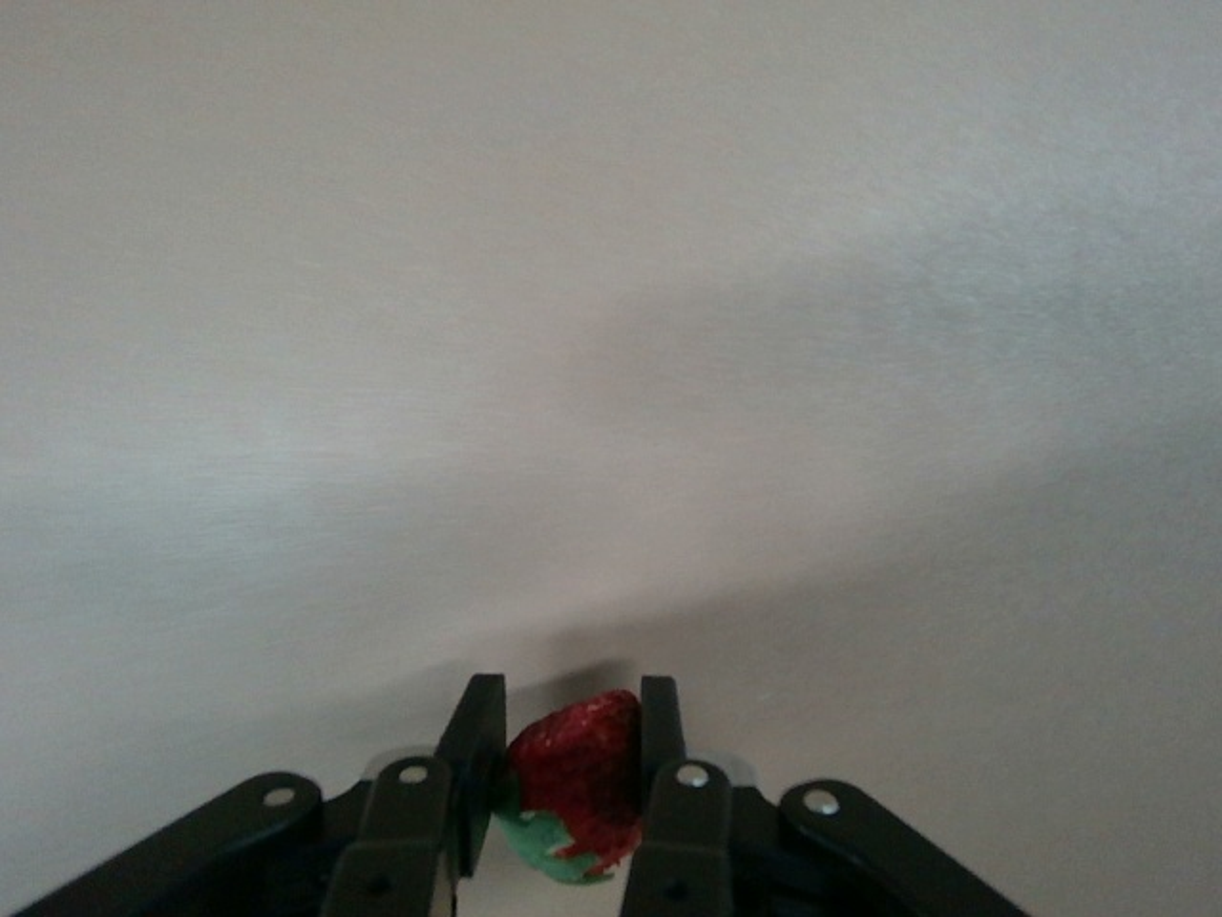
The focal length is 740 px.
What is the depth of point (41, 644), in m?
0.177
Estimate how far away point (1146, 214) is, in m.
0.161
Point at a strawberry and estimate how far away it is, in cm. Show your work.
Location: (569, 788)
Endpoints: (568, 705), (568, 881)
Span in pixels = 881 - 705 = 176 px
True span ≈ 3.2 cm
Distance = focal length · true span / span in pixels = 740 · 3.2 / 176 = 13.5 cm
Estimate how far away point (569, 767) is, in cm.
13.5
